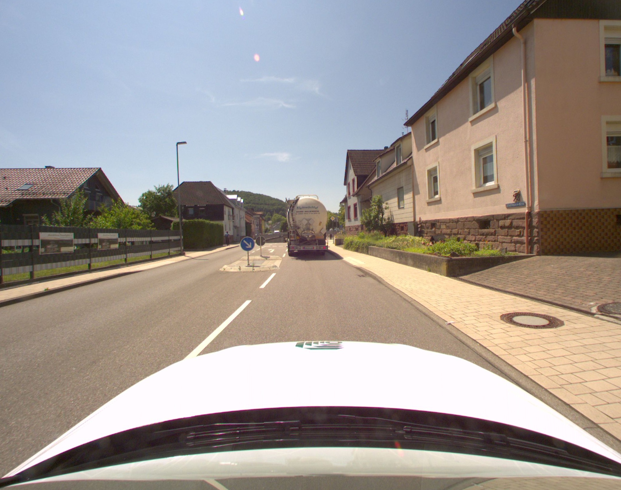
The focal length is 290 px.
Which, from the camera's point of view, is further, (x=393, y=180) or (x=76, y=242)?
(x=393, y=180)

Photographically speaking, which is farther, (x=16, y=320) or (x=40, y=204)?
(x=40, y=204)

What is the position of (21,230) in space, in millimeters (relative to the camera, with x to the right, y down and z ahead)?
(-8672, -433, 8717)

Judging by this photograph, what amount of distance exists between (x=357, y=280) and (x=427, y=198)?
28.8ft

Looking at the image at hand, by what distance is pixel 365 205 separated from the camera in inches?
1155

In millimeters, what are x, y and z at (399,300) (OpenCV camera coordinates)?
(1965, 1211, 6364)

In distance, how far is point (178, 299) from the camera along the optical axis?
6.70m

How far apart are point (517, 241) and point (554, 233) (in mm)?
974

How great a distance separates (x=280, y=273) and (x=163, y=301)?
4.77 m

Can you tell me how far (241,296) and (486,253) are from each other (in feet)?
24.4

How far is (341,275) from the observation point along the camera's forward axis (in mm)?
10172

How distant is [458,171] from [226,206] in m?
46.1

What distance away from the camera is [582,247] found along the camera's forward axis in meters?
8.47

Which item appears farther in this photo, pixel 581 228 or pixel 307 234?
pixel 307 234

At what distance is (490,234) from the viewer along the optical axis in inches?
411

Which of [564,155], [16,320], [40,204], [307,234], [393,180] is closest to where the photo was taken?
[16,320]

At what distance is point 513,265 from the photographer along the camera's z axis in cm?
795

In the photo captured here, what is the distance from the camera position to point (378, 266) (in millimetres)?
11405

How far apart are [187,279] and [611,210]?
44.2ft

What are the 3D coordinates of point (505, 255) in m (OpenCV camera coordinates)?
(5.81, 0.31, 8.45)

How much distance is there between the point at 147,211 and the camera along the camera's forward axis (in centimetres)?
3671

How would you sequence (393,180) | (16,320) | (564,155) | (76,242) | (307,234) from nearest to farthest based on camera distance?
1. (16,320)
2. (564,155)
3. (76,242)
4. (307,234)
5. (393,180)

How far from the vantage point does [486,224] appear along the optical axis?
1095cm
